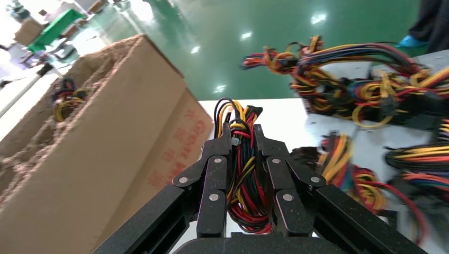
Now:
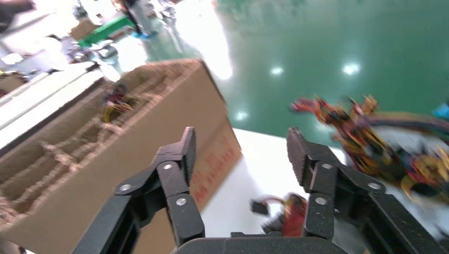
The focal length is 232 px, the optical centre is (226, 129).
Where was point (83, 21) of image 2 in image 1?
[26, 23]
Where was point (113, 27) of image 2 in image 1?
[62, 23]
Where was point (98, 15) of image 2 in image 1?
[41, 12]
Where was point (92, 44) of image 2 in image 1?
[46, 47]
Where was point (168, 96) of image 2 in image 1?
[112, 79]
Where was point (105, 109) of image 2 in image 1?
[55, 108]
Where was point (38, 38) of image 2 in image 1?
out of view
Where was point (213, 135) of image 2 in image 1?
[176, 110]
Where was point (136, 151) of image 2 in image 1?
[92, 142]
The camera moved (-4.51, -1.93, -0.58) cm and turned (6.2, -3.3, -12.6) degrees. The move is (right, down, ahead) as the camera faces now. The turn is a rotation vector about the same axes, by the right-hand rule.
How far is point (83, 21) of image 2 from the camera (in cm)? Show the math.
Same point in image 1: (26, 23)
Lens distortion: small
Without the rotation = (26, 23) rotated by (-6.2, 3.3, 12.6) degrees = (79, 20)
Parallax in x = 79 - 83 = -4 px, too small to triangulate
Depth ≈ 540.0 cm
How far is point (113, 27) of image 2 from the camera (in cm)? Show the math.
Same point in image 1: (62, 23)
Lens distortion: small
Without the rotation = (62, 23) rotated by (-6.2, 3.3, 12.6) degrees = (110, 26)
Parallax in x = 110 - 113 = -3 px, too small to triangulate
Depth ≈ 568.9 cm
